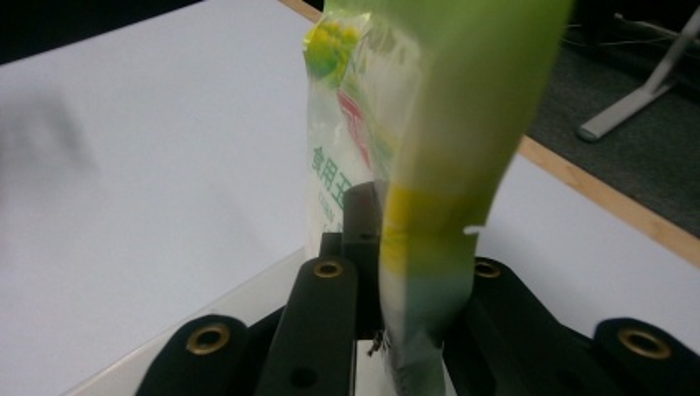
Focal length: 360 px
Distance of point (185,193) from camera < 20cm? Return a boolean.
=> false
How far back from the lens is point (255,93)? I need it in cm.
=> around 40.8cm
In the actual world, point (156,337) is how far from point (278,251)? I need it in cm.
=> around 9.8cm
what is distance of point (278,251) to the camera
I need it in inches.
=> around 10.8in
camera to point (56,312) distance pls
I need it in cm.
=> around 25.4cm
